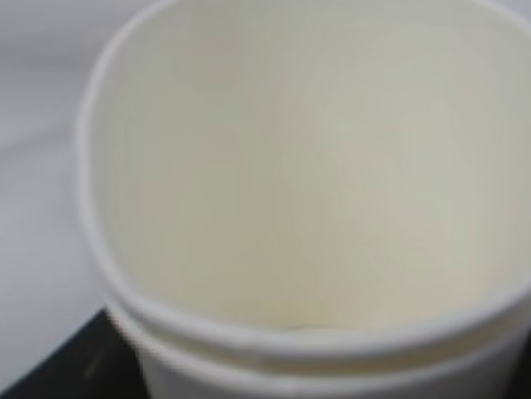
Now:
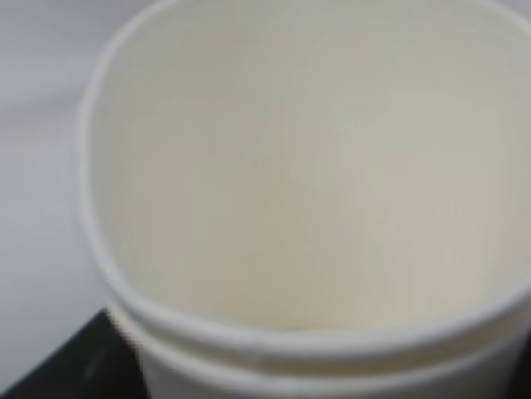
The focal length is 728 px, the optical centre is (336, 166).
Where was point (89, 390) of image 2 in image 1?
on the gripper
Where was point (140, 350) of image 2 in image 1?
on the gripper
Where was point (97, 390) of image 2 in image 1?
on the gripper
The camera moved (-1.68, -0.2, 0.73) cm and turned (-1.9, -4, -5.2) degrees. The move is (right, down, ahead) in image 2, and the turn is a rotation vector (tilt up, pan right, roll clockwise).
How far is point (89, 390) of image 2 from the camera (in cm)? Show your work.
In image 1: it moves with the camera, so can't triangulate
Estimated depth ≈ 8.3 cm
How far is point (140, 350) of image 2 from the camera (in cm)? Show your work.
In image 1: it moves with the camera, so can't triangulate
Estimated depth ≈ 9.5 cm
